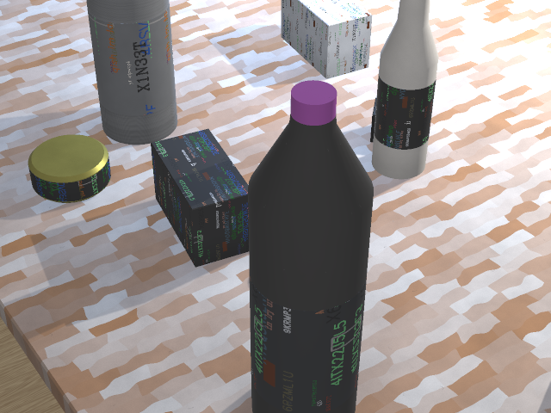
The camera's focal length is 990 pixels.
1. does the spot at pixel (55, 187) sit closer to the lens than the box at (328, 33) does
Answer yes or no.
Yes.
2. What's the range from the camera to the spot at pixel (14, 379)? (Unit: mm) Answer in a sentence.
The distance from the camera to the spot at pixel (14, 379) is 2038 millimeters.
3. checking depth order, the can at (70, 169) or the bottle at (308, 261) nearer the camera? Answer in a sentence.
In the depth comparison of the can at (70, 169) and the bottle at (308, 261), the closer one is the bottle.
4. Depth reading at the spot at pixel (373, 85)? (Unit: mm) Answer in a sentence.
Seen from the camera, the spot at pixel (373, 85) lies at a depth of 1232 millimeters.
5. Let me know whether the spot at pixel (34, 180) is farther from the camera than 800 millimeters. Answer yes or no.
Yes.
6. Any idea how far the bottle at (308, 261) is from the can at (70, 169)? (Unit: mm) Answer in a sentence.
The straight-line distance between the bottle at (308, 261) and the can at (70, 169) is 438 millimeters.
